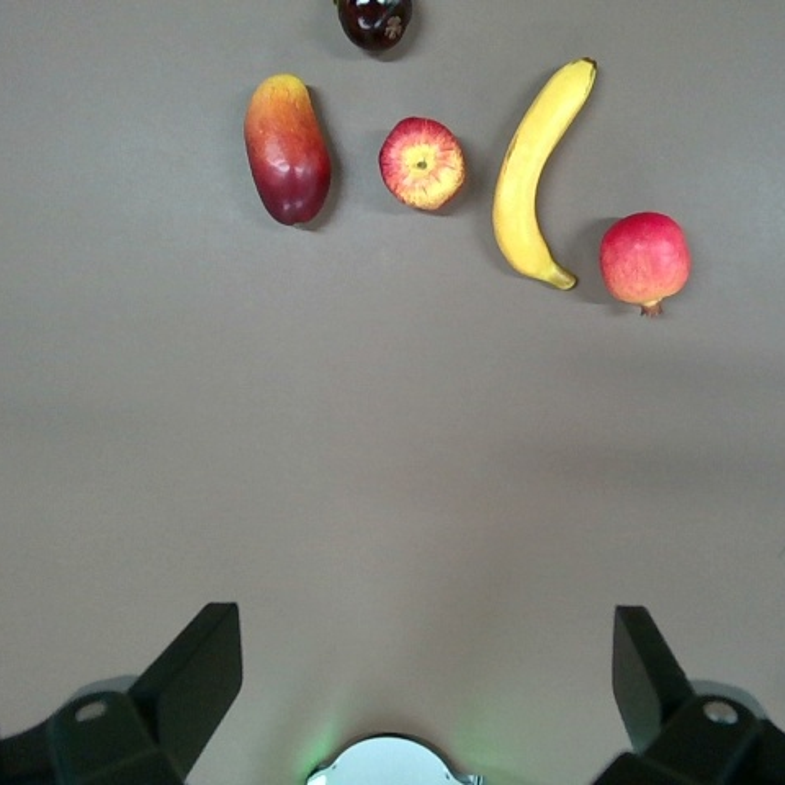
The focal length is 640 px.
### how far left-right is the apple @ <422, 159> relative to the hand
Should be 2.6 centimetres left.

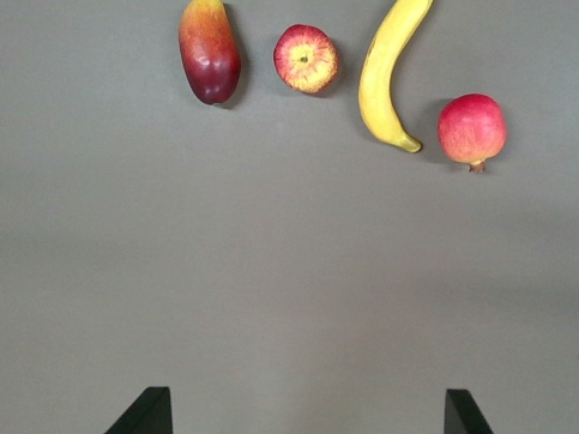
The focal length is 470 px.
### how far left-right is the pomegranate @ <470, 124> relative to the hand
Should be 15.4 centimetres right.

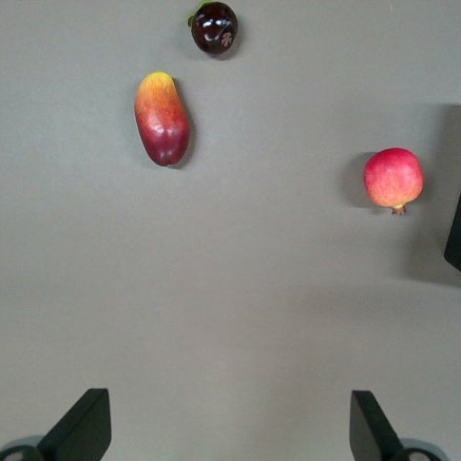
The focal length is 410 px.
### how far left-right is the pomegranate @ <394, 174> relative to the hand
Should be 18.5 centimetres right.

